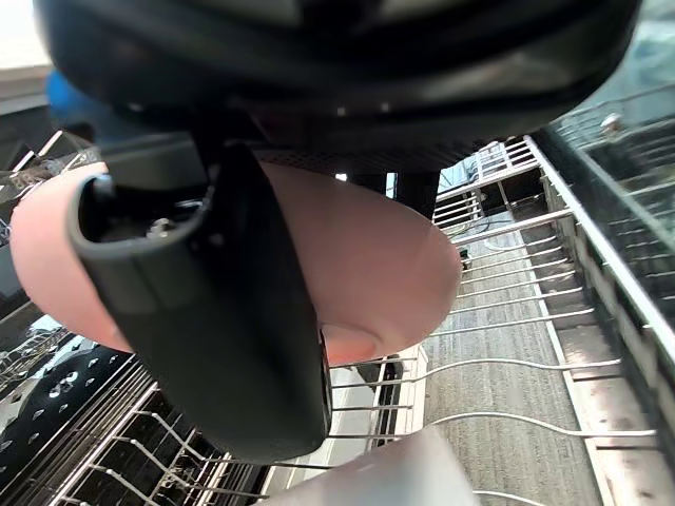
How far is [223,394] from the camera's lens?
0.063 metres

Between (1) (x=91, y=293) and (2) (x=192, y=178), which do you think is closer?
(2) (x=192, y=178)

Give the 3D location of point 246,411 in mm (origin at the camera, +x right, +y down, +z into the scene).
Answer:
(-20, 32, 67)

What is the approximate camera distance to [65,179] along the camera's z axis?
7.2 cm

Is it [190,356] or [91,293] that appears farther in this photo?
[91,293]

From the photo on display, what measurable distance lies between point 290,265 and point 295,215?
14 mm

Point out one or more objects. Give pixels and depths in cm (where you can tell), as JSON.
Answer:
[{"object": "pink dish", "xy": [406, 268], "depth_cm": 8.6}, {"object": "cup", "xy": [379, 475]}]

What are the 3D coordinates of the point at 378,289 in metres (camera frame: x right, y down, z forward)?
(0.010, 0.008, 0.087)

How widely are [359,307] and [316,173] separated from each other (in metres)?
0.038

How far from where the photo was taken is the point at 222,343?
0.182ft

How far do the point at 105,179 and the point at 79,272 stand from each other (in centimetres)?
3.7

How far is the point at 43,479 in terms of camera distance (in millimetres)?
206

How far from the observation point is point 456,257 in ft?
0.314

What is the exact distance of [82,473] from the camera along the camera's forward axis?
0.214 meters

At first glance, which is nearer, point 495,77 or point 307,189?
point 495,77

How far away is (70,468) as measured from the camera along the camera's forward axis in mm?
216

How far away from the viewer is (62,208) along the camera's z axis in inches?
2.79

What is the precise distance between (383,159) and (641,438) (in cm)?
21.8
